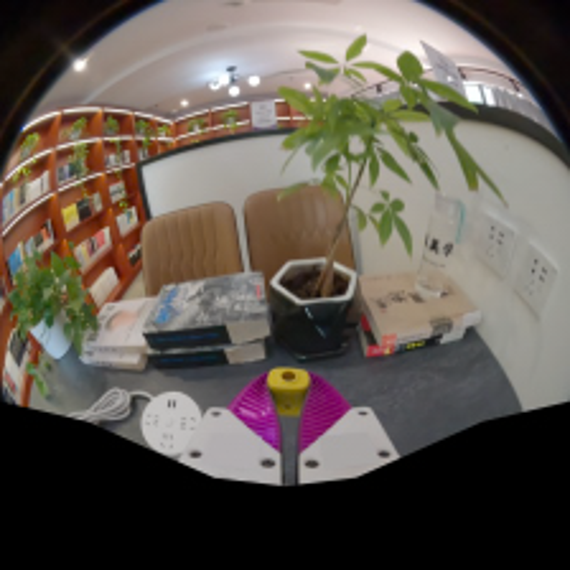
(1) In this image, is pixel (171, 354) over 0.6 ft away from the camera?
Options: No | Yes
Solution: Yes
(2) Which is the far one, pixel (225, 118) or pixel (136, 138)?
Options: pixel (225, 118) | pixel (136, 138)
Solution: pixel (225, 118)
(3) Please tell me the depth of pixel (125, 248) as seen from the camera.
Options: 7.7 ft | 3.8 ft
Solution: 7.7 ft
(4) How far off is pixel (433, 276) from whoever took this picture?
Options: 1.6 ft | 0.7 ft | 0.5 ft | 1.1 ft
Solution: 1.1 ft
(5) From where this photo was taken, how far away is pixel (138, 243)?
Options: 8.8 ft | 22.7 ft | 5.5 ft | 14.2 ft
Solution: 8.8 ft
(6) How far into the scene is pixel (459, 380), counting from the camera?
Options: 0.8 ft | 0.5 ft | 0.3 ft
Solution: 0.8 ft
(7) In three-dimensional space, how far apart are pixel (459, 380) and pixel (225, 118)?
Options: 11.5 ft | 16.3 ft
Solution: 16.3 ft
